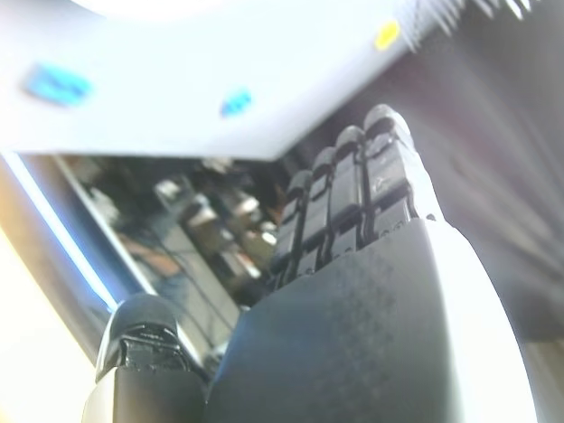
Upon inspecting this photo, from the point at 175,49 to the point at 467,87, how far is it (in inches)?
30.47

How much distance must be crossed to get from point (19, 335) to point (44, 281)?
0.252 feet

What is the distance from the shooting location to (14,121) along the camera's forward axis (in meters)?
0.257

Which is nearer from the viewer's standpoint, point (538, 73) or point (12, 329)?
point (12, 329)

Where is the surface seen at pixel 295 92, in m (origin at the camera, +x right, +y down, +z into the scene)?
(0.026, -0.234, 0.599)

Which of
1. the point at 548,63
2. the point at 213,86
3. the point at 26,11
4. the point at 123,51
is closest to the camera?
the point at 26,11

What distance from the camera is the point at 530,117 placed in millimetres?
728

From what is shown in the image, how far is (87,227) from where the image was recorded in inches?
20.35

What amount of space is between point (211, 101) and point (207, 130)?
0.222ft

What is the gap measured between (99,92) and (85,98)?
0.013 metres

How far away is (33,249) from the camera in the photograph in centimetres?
44.6

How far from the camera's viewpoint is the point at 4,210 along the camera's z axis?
43.8 cm

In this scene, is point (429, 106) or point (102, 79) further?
point (429, 106)

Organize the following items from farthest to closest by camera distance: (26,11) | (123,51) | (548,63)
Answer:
(548,63), (123,51), (26,11)

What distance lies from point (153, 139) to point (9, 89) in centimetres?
18.5

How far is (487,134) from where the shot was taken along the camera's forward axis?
780 mm

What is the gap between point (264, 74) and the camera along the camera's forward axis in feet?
1.513

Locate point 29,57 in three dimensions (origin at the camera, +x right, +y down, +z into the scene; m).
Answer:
(-0.180, -0.110, 0.223)

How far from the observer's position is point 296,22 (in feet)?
1.305

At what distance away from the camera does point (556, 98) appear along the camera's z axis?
69.3cm

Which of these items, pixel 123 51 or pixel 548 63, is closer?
pixel 123 51

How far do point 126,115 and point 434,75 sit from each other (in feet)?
2.581

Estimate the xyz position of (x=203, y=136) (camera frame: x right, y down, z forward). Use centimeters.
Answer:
(-12.5, -12.1, 49.6)
